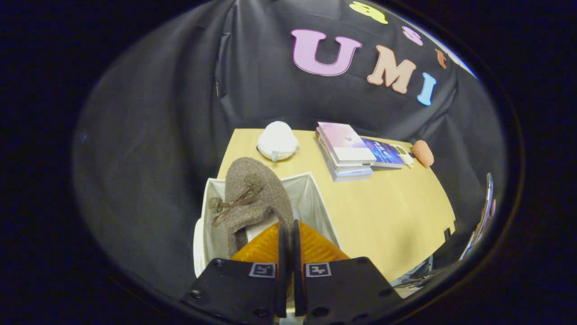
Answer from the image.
* **the surface at (244,63) distance from the desk at (388,212) (inches):** 36
* **the surface at (373,132) observed depth (inches):** 34
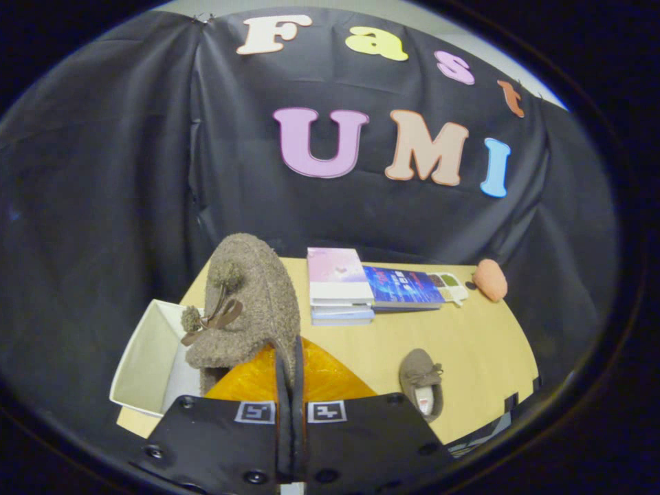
* **the white storage box at (147,357) distance from the bench at (467,344) (inches):** 31
* **the bench at (467,344) observed depth (inches):** 20
